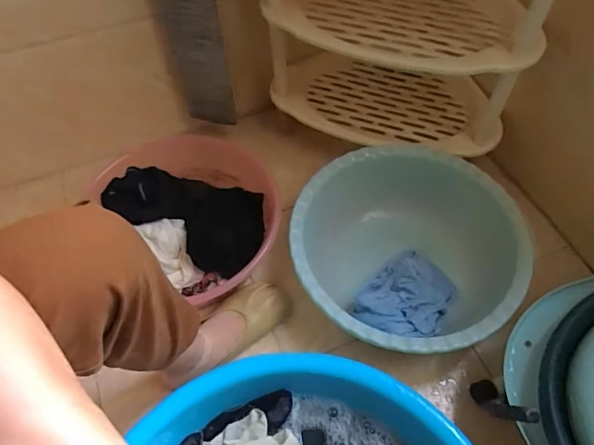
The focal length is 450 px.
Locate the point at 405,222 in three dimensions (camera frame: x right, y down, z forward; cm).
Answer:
(20.3, -0.1, 84.4)

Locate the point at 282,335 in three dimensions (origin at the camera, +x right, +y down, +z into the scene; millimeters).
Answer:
(-25, 192, 765)

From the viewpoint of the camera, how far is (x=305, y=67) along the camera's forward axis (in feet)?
3.253

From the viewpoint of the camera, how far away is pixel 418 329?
2.318 feet

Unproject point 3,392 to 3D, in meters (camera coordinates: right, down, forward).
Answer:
(-0.165, 0.096, 0.253)

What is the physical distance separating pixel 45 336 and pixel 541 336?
1.946ft

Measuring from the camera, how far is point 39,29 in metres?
0.746

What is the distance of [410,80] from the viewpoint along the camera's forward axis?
3.215 ft

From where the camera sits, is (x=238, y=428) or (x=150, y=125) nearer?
(x=238, y=428)

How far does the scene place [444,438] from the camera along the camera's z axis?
54.1cm

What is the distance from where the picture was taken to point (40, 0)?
2.375ft

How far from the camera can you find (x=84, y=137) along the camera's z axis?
3.093ft

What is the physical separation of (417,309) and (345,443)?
232 millimetres

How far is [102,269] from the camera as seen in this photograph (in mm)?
336

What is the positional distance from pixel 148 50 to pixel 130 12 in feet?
0.236

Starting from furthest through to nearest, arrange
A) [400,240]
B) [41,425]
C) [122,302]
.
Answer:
[400,240]
[122,302]
[41,425]

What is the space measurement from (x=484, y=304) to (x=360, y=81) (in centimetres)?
53.5

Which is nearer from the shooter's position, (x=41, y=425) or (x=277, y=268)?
(x=41, y=425)

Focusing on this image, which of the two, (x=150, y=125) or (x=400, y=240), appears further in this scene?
(x=150, y=125)

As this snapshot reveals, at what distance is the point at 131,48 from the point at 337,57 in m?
0.420

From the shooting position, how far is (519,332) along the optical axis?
2.054ft

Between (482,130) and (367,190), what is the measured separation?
0.234 metres

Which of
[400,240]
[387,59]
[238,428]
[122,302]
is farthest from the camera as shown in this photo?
[400,240]
